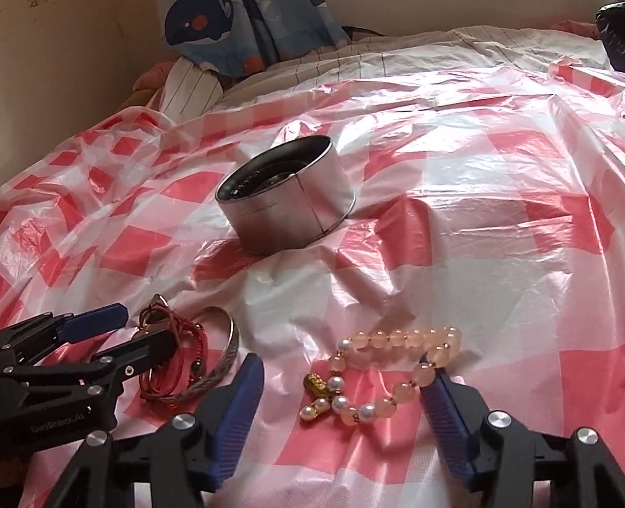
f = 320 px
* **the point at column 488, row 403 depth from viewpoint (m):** 0.09
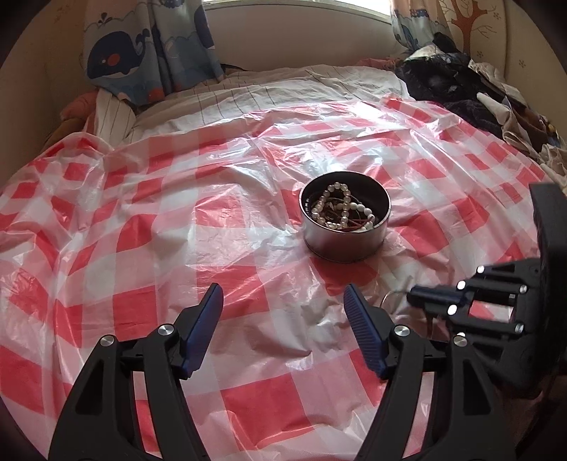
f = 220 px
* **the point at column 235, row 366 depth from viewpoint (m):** 0.13
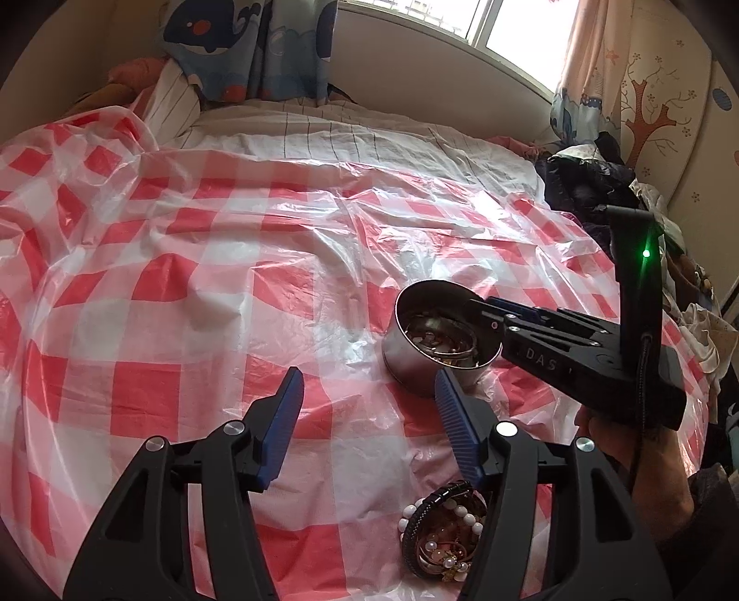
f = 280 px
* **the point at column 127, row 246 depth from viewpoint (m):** 0.23
